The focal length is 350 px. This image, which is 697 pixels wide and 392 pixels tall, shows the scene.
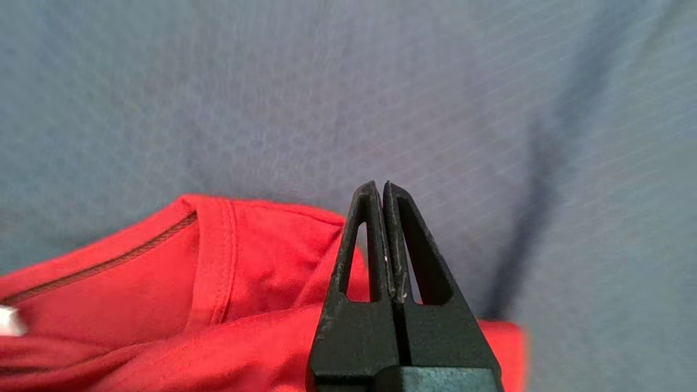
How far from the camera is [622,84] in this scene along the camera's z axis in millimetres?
189

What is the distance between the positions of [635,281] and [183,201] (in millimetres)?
226

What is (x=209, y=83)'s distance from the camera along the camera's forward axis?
0.167 metres

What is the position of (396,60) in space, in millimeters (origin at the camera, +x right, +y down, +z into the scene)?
(24, -70, 180)

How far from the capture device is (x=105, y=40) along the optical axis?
0.165 meters

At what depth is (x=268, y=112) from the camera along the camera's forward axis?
0.552 ft

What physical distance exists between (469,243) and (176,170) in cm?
14.3

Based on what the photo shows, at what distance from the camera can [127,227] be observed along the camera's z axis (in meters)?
0.154

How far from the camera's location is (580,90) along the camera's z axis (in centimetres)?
18.7

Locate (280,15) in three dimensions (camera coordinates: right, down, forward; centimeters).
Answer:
(-3.5, -9.2, 17.5)

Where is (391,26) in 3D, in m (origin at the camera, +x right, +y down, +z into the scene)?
(0.022, -0.089, 0.183)

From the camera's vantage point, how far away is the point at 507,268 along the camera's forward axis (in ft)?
0.563

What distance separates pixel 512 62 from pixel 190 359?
0.207 metres

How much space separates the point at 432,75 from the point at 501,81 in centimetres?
3.8

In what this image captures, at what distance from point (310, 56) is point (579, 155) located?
0.148 metres

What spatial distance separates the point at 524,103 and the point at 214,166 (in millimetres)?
160

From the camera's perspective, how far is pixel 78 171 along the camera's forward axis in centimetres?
15.7

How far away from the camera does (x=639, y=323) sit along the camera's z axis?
0.176m
